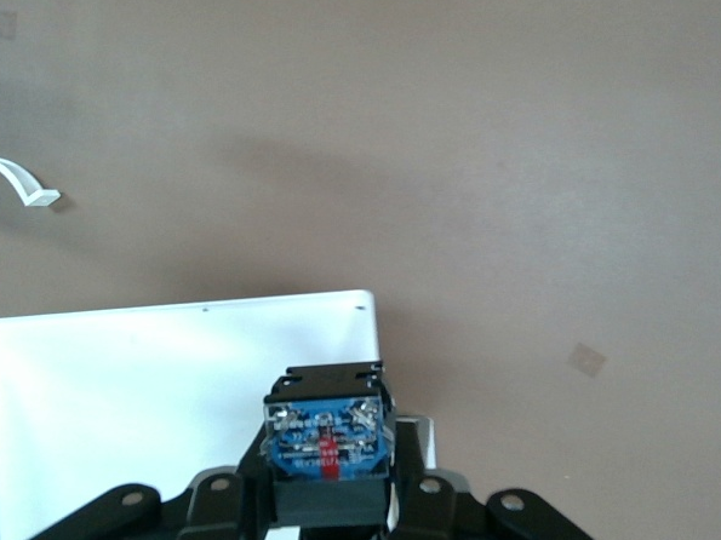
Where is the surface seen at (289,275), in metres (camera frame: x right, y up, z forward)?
(-0.072, -0.006, 0.478)

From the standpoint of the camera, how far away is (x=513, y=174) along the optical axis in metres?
0.435

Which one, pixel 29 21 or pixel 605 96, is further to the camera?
pixel 29 21

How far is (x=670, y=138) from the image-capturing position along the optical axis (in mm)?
409

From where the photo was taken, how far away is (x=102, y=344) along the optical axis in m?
0.284

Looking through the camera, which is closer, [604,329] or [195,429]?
[195,429]

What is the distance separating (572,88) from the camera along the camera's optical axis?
0.421m

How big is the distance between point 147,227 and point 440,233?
30.8cm

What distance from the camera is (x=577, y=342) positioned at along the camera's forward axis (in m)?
0.432

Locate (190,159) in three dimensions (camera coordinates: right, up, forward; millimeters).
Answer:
(-176, 115, 491)

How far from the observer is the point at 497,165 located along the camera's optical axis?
1.433 feet

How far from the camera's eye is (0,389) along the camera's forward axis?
30.8 centimetres

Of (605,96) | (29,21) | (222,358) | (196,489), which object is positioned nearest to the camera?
(196,489)

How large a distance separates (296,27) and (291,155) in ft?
0.411

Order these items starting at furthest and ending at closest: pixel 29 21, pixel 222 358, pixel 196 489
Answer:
pixel 29 21 > pixel 222 358 > pixel 196 489

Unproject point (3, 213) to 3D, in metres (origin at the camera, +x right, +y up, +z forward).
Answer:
(-0.402, 0.063, 0.534)

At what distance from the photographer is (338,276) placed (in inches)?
18.47

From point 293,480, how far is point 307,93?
41.1 centimetres

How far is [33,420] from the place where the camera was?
0.310 meters

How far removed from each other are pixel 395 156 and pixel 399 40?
0.360 ft

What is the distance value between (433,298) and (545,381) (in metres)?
0.133

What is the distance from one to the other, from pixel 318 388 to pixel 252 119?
40.2 cm
